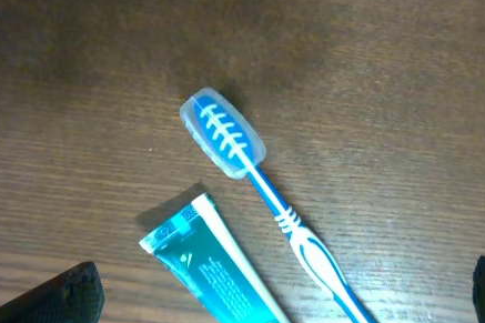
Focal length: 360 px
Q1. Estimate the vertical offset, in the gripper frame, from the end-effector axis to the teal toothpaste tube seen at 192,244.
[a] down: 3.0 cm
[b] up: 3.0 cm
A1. [a] down: 3.0 cm

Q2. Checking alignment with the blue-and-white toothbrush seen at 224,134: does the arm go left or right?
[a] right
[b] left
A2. [b] left

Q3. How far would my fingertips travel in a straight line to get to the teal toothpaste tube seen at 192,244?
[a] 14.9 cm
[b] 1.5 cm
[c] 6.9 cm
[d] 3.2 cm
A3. [c] 6.9 cm

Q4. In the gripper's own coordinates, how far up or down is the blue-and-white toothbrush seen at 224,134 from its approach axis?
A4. up: 2.0 cm

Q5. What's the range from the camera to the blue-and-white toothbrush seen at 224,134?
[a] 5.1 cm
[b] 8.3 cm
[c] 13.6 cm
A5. [c] 13.6 cm

